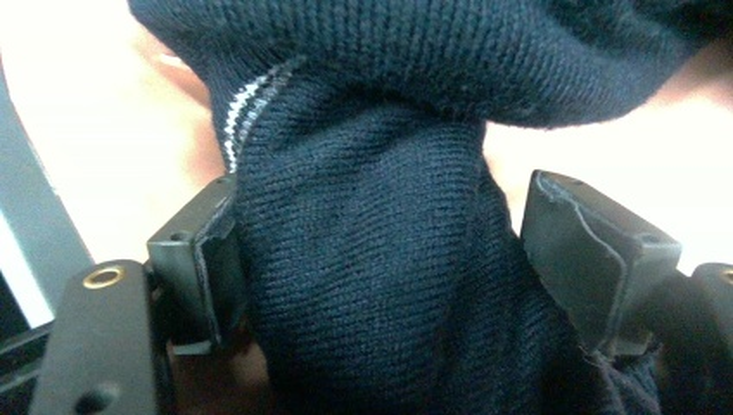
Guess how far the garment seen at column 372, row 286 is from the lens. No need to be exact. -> 8 centimetres
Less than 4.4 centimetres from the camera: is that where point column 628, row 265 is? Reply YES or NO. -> NO
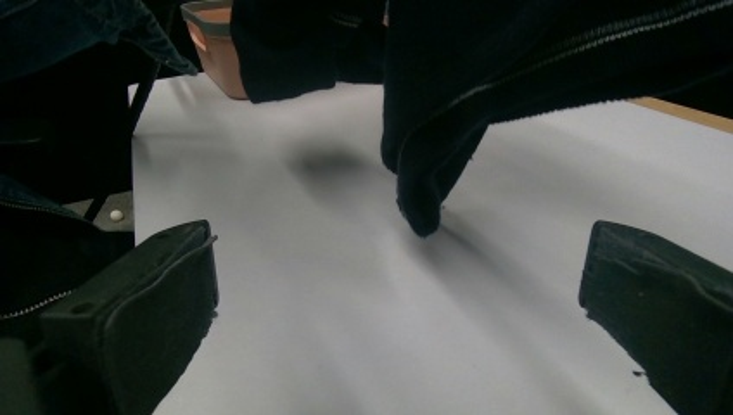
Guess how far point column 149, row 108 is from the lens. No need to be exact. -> 44 centimetres
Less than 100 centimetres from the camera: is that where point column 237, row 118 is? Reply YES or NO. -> YES
